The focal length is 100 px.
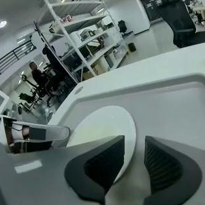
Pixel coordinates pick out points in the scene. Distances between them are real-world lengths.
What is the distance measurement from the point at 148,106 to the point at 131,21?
17.803ft

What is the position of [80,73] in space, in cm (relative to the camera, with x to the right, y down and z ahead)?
(-43.6, -52.9, 186.6)

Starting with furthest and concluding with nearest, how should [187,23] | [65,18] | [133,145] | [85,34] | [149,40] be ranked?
[149,40], [85,34], [65,18], [187,23], [133,145]

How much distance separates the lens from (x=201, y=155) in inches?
2.33

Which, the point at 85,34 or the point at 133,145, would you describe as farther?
the point at 85,34

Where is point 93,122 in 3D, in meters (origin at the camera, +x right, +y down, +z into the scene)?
(-0.017, 0.037, 0.194)

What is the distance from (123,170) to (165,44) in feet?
8.532

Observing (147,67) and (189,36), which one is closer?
(147,67)

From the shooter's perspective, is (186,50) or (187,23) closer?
(186,50)

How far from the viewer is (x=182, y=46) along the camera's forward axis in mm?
665

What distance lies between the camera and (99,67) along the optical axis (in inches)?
61.86

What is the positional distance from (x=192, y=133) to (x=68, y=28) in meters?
1.938

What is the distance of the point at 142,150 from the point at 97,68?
5.136 feet

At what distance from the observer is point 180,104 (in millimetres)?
97

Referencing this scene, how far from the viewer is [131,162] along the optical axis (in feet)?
0.333

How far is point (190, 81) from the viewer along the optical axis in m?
0.099

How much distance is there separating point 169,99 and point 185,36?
1.013 meters

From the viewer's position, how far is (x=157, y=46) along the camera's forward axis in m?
1.874

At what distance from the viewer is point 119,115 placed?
0.157 meters

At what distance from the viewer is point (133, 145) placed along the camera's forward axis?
4.41 inches

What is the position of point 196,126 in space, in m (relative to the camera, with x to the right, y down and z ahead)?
(0.095, 0.030, 0.070)

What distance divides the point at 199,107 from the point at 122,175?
121 millimetres

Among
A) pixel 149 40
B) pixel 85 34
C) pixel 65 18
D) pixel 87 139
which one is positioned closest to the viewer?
pixel 87 139
